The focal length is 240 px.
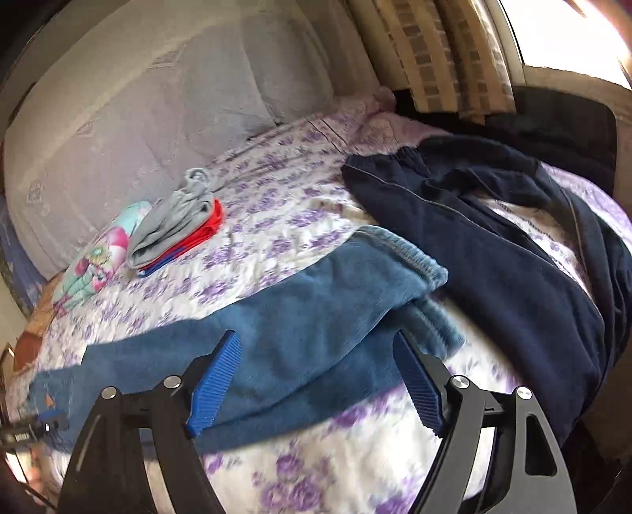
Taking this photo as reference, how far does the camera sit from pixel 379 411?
121 mm

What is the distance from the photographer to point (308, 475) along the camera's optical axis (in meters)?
0.102

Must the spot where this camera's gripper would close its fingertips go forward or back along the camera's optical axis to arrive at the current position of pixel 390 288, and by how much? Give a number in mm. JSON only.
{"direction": "forward", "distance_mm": 27}

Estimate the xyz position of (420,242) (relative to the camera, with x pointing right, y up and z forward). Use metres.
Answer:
(0.093, 0.024, 0.204)

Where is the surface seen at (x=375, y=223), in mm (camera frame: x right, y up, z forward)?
(70, 55, 287)

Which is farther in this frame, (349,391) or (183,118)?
(183,118)

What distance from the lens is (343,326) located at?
0.153 m

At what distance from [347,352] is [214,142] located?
2.772 feet

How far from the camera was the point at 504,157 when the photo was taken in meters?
0.265

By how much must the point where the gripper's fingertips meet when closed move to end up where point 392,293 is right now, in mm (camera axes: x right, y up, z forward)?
(48, 21, 24)

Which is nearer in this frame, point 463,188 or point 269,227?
point 463,188

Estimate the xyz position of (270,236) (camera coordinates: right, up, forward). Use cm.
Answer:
(-7.1, 5.0, 36.5)

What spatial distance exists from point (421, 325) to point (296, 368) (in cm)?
8.3

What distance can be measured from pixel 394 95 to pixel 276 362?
0.855 meters

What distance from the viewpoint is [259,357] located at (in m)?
0.159

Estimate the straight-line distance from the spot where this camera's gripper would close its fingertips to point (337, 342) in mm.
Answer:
24

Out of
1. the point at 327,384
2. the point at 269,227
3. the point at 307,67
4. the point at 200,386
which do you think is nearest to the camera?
the point at 200,386

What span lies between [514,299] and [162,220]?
543 millimetres

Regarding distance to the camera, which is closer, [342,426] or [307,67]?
[342,426]

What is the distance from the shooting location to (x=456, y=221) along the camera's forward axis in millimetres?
204

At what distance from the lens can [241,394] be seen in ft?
0.459

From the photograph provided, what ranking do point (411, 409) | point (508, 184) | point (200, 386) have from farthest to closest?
point (508, 184) > point (411, 409) > point (200, 386)

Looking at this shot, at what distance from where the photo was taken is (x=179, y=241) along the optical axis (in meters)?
0.443

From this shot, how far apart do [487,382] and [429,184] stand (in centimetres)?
27.2

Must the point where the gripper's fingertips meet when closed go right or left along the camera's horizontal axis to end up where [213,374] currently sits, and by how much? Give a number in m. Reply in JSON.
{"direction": "left", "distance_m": 0.041}

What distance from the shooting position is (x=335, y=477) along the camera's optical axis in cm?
9.8

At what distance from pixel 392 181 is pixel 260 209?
10.46 inches
